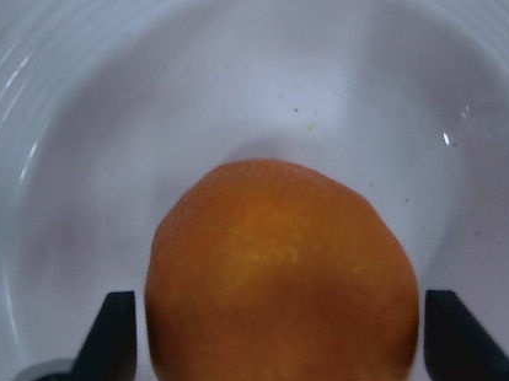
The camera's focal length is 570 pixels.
Prompt: Tell me the distance between the camera and the round plate near (331, 19).
Response: Its depth is about 16.8 centimeters.

Prompt: Tell me the distance between the camera and the orange near (282, 295).
Response: Its depth is about 12.4 centimeters.

Prompt: I need to line up with the round plate near (331, 19). How far sideways?
Response: Looks like 1.7 centimeters to the right.

